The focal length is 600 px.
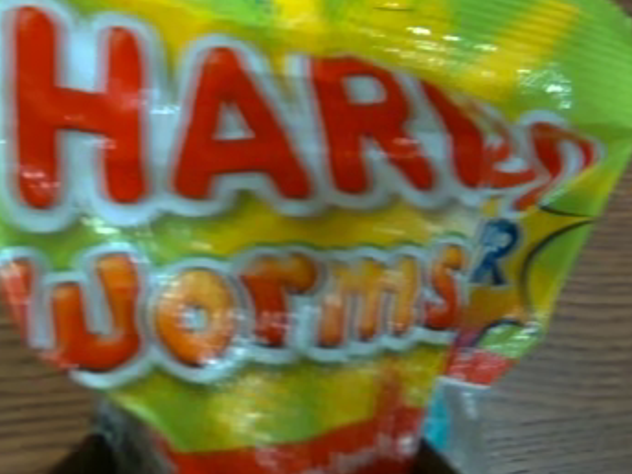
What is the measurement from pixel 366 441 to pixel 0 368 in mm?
72

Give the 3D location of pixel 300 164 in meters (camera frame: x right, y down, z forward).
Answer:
(-0.002, -0.009, 0.078)

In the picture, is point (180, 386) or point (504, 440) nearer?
point (180, 386)

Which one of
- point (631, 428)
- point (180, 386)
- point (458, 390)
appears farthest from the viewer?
point (631, 428)

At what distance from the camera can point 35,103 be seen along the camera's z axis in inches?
2.65

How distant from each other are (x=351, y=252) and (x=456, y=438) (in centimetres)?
9.6

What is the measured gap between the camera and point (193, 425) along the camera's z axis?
69 mm

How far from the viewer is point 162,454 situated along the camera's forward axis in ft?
0.225

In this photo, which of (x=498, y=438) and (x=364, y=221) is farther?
(x=498, y=438)

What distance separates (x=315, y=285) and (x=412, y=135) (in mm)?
28

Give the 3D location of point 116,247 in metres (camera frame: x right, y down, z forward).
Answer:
(-0.024, 0.001, 0.069)

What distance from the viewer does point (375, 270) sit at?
3.07 inches

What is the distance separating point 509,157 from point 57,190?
71 mm

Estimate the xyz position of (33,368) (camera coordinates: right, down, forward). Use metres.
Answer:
(-0.053, 0.025, 0.107)

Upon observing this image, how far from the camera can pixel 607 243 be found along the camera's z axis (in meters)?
0.164

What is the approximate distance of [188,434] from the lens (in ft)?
0.225

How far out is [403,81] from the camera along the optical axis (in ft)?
0.298

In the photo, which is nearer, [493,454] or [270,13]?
[270,13]

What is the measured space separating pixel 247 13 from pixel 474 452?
125mm

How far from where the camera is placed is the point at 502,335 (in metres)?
0.121

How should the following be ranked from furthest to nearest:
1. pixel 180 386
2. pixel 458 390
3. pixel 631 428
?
pixel 631 428
pixel 458 390
pixel 180 386

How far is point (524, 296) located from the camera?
4.69 inches

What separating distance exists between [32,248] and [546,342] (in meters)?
0.135
